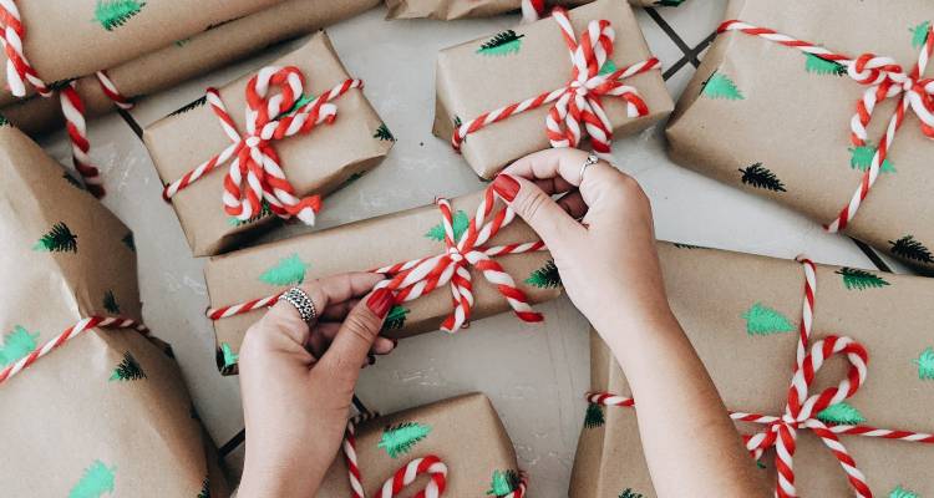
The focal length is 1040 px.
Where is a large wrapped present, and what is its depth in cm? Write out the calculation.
Pixel: (406, 265)
Opposite edges: (209, 288), (548, 255)
Size in the image = sqrt((548 - 209)**2 + (288 - 255)**2) = 341 px
Actual size ~ 21.5 cm
Distance = focal length * actual size / size in the image = 1040 * 21.5 / 341 = 65.6 cm
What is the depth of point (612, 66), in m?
0.679
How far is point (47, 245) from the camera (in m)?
0.629
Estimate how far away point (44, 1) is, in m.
0.642
